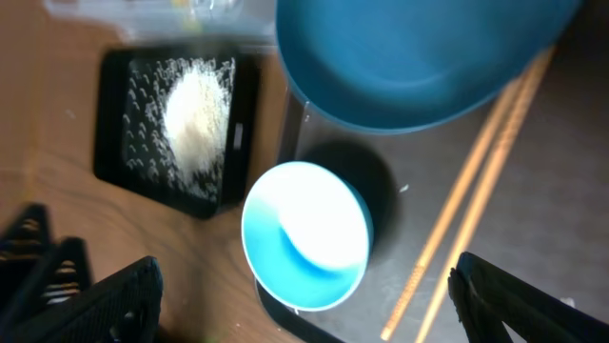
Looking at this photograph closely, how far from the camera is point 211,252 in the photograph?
37.5 cm

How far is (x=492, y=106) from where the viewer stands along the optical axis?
21.8 cm

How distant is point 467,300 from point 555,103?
0.179 meters

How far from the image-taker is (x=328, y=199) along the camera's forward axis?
280 millimetres

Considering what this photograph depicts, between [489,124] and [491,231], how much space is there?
0.076 metres

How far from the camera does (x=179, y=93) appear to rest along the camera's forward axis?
39.8 centimetres

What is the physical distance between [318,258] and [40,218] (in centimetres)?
24.4

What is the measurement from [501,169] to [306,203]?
16.1 centimetres

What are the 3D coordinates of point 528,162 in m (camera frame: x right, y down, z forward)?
(0.154, -0.005, 0.208)

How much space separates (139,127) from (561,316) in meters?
0.490

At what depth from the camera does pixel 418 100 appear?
0.788 ft

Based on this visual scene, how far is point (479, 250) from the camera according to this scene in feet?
0.734

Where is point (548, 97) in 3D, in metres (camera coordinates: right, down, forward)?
(0.164, -0.048, 0.203)

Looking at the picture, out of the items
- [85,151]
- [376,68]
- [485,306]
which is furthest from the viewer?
[85,151]

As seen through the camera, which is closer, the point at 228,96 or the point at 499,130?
the point at 499,130

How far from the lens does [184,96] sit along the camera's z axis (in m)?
0.392

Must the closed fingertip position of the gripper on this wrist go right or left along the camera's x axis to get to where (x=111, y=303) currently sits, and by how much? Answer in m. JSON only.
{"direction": "left", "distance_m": 0.046}

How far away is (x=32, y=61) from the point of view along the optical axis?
0.659 m

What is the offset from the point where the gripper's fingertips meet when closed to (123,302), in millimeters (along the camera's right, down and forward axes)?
(-45, -1, -17)

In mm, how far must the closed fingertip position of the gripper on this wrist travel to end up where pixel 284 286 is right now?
189

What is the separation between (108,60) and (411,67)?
41.2 cm

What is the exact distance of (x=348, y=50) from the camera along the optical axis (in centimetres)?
27.2

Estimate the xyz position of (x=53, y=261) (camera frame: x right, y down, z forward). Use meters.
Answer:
(-0.164, 0.060, 0.202)

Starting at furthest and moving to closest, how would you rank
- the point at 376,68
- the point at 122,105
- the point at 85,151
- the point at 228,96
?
the point at 85,151, the point at 122,105, the point at 228,96, the point at 376,68

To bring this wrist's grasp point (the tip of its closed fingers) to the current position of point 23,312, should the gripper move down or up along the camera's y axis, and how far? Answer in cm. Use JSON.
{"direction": "down", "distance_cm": 5.1}

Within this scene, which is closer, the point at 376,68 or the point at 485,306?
the point at 485,306

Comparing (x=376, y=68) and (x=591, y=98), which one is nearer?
(x=591, y=98)
